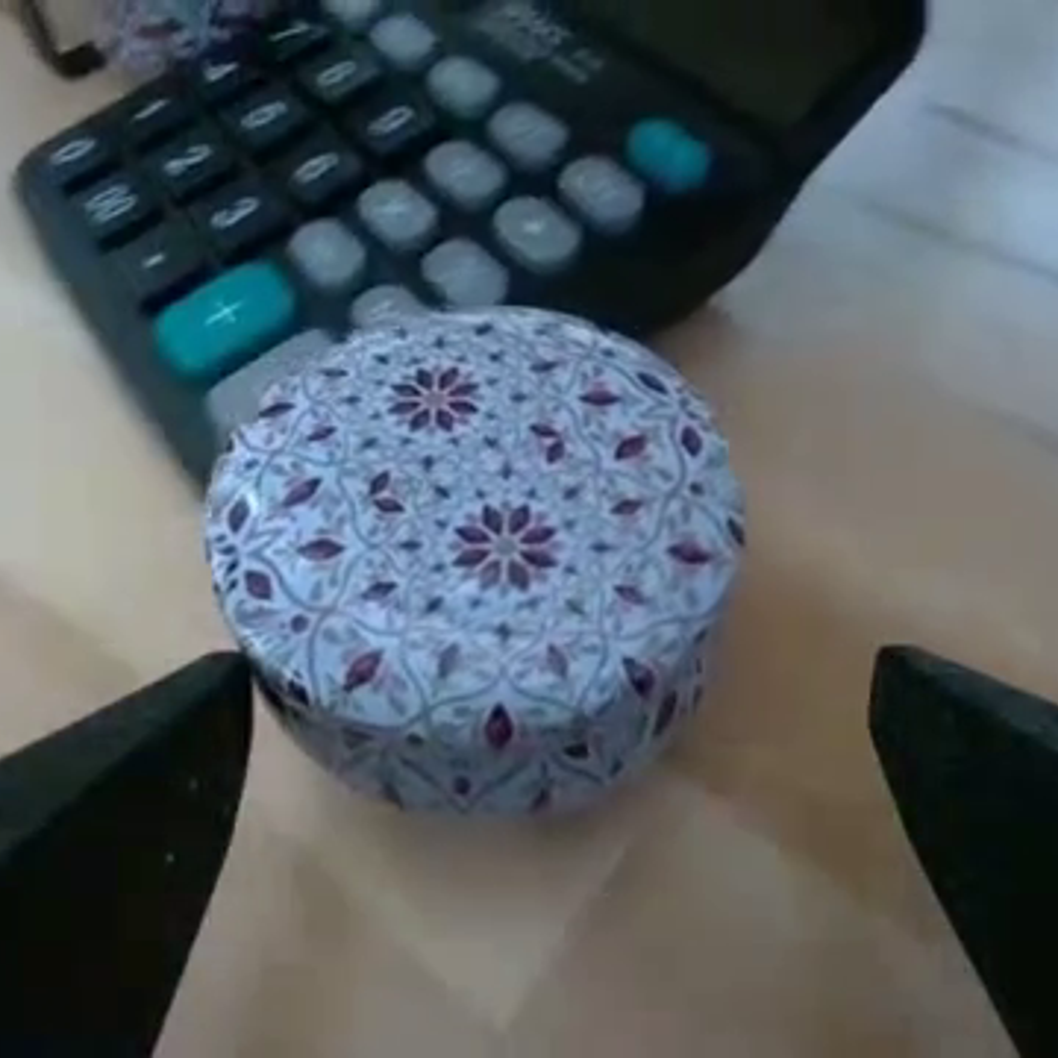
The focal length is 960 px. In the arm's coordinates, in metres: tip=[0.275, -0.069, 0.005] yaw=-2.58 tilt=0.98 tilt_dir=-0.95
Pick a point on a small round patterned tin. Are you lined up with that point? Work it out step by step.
Small round patterned tin: at (480, 545)
Going straight down, the gripper lands at: (580, 690)
Offset right in the image ~ -0.010 m
Offset up in the image ~ 0.007 m
Image right, in the arm's axes = (cos(yaw), sin(yaw)) = (cos(-2.58), sin(-2.58)) = (-0.846, -0.533)
Image up, in the arm's axes = (-sin(yaw), cos(yaw)) = (0.533, -0.846)
Move = offset right * image right + offset up * image up = -0.010 * (-0.846, -0.533) + 0.007 * (0.533, -0.846) = (0.012, -0.001) m
New position = tip + move = (0.275, -0.069) + (0.012, -0.001) = (0.287, -0.070) m
Distance to move = sqrt(0.012**2 + (-0.001)**2) = 0.012 m
Lined up (within 0.02 m)? 0.012 < 0.02, so yes
